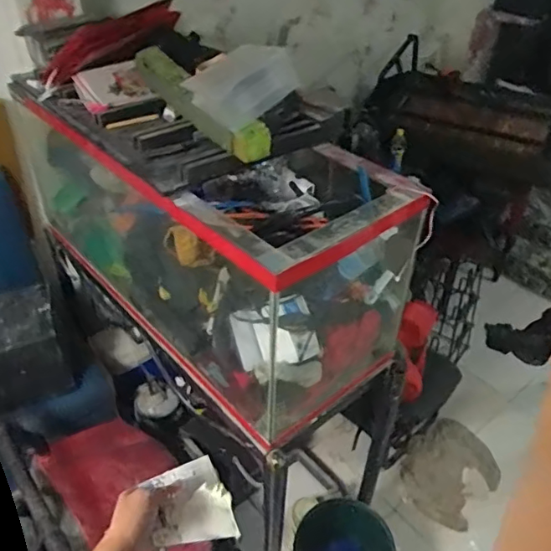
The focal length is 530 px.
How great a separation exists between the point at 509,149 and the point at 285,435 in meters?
2.048

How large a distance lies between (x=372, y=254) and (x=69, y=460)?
4.245ft

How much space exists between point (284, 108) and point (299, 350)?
58.7 cm

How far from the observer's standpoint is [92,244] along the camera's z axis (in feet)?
7.004

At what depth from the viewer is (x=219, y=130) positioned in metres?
1.258

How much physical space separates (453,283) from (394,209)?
5.377 feet

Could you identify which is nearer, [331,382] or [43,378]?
[331,382]

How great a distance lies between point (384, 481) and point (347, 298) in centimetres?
130.1

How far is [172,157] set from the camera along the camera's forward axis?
50.83 inches

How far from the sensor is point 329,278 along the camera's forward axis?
125.2 cm

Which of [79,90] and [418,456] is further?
[418,456]

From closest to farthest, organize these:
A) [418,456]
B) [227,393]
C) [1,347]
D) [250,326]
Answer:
[250,326], [227,393], [1,347], [418,456]

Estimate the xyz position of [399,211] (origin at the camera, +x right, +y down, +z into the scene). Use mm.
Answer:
(265, -137, 1125)

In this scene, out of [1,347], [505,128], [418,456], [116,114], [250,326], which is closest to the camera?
[250,326]

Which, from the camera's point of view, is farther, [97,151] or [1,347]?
[1,347]

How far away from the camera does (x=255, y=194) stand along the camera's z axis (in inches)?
58.25

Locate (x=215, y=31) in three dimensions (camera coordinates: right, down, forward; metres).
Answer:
(-0.299, -1.220, 2.628)

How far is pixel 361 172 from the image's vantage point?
125.7 cm

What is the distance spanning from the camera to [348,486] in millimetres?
2266

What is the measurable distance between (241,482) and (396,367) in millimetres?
958

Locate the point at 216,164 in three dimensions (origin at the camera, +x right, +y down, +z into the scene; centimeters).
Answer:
(-13.7, -25.8, 122.4)

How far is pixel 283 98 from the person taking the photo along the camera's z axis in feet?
3.805

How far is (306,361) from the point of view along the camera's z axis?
1196 millimetres
